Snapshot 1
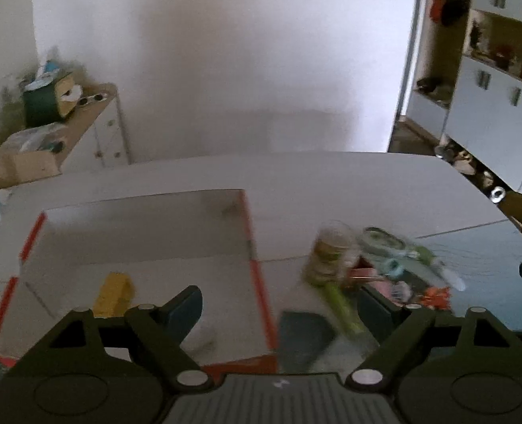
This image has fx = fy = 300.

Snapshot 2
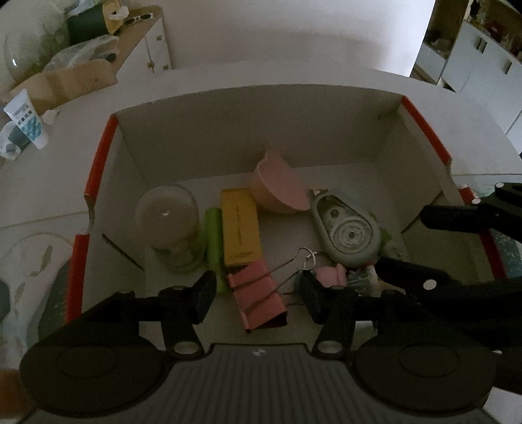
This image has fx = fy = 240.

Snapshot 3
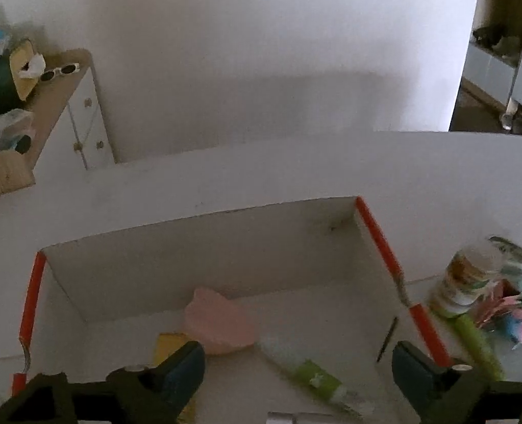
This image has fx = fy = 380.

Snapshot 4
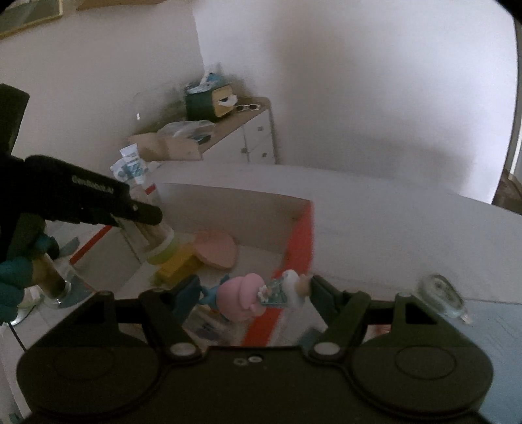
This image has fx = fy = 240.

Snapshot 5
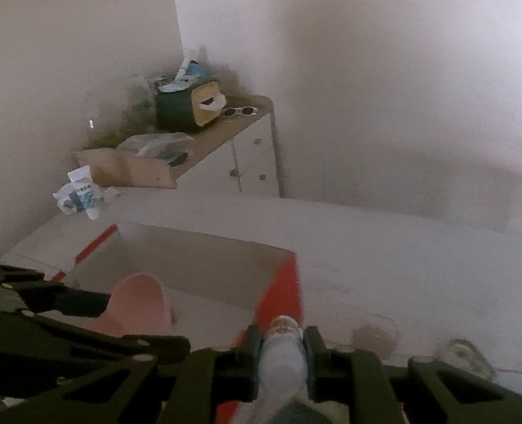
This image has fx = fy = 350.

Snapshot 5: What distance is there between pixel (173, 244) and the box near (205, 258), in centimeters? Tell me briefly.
Approximately 4.9 centimetres.
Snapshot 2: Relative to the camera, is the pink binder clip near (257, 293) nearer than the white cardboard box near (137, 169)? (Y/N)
Y
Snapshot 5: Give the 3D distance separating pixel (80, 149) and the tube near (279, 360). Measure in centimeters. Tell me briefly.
Estimated: 98.2 centimetres.
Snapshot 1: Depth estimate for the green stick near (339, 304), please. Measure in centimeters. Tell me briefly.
Looks like 33.1 centimetres.
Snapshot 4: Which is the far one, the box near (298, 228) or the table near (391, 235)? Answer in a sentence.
The table is farther.
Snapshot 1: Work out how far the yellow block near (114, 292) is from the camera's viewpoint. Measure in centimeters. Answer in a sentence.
It's roughly 30.8 centimetres from the lens.
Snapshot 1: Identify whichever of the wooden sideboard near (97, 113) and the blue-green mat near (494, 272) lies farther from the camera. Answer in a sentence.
The wooden sideboard, it's more distant.
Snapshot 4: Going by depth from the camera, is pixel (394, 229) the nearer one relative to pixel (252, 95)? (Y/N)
Y
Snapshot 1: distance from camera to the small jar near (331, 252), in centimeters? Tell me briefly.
Looks like 32.6 centimetres.
